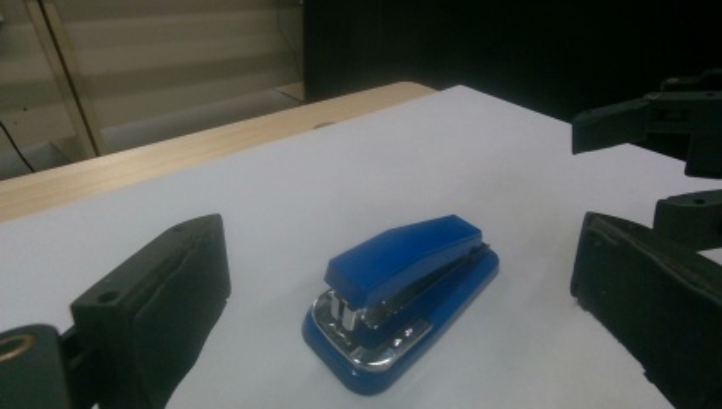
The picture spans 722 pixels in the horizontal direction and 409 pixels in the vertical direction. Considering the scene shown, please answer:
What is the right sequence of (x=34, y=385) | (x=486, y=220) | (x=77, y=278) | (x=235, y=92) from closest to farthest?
(x=34, y=385) < (x=77, y=278) < (x=486, y=220) < (x=235, y=92)

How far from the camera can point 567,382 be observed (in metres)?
0.190

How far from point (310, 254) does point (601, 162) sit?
0.346 metres

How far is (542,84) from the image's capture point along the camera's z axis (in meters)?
0.705

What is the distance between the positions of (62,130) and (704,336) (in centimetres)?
151.6

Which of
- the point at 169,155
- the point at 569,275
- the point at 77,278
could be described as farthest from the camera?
the point at 169,155

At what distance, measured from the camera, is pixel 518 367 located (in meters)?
0.195

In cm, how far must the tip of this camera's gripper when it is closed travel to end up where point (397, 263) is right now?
6.2

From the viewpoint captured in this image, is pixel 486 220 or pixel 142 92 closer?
pixel 486 220

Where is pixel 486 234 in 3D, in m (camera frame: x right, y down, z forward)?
(0.096, 0.023, 0.285)

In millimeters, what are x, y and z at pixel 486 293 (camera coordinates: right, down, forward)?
(80, 57, 236)

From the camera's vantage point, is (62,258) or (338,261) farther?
(62,258)

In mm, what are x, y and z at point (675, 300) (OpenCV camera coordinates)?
(55, 17, 64)

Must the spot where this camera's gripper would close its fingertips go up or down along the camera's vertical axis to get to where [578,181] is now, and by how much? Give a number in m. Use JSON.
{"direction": "up", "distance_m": 0.031}

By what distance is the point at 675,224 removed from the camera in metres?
0.137

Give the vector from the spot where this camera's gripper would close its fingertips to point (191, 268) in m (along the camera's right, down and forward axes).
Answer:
(-0.043, 0.005, -0.041)

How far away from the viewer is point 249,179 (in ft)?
1.034

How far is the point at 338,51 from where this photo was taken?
1.197 m

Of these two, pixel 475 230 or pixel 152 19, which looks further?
pixel 152 19

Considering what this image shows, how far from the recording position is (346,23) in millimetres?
1120

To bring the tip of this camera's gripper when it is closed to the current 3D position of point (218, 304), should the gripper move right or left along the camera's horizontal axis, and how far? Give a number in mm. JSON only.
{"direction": "left", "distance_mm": 41}

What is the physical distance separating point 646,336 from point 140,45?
1.521m

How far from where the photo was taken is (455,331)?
0.690 ft

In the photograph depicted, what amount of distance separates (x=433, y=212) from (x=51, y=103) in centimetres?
133.1

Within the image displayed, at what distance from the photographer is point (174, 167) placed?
13.97 inches

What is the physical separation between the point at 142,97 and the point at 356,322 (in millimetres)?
1443

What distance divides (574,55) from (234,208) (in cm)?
65.9
